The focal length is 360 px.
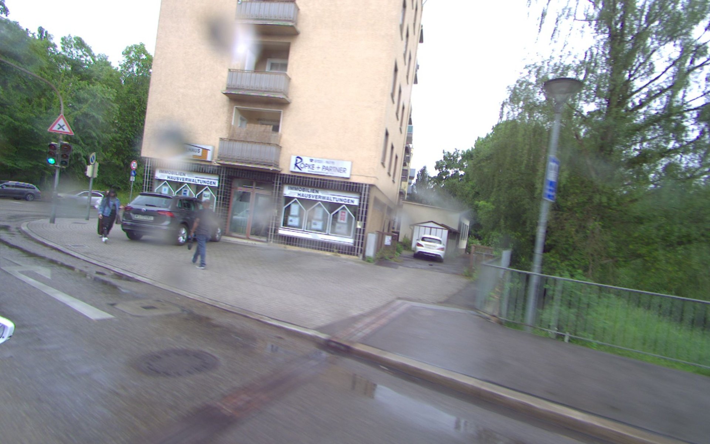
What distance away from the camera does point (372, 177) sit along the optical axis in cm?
1486

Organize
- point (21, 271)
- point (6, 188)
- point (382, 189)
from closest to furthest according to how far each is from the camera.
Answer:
point (21, 271) → point (382, 189) → point (6, 188)

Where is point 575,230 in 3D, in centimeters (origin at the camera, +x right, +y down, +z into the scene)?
(1104, -7, 1839)

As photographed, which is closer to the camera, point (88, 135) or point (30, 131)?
point (30, 131)

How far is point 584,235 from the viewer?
18.3 metres

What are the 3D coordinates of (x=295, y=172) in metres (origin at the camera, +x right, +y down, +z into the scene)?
(-2.58, -2.42, 15.37)

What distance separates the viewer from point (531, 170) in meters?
20.3

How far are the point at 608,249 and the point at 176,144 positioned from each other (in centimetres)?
2052

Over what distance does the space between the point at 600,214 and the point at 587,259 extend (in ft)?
7.32

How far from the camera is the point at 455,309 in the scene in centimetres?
752

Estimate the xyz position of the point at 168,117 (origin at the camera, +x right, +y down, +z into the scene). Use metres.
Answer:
(-8.61, -5.05, 16.70)

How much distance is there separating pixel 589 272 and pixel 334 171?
13680 mm

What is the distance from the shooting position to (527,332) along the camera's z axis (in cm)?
1660

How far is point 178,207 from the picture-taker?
11.7m

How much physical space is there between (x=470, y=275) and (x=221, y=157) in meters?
11.5

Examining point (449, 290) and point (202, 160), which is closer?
point (449, 290)

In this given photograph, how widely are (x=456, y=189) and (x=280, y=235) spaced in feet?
138

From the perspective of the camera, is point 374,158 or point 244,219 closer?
point 374,158

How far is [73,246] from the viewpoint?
32.4 feet

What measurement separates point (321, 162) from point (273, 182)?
2.35 m

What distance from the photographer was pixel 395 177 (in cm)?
2223

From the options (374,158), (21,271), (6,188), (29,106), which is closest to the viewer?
(21,271)

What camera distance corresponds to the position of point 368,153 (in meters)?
14.9
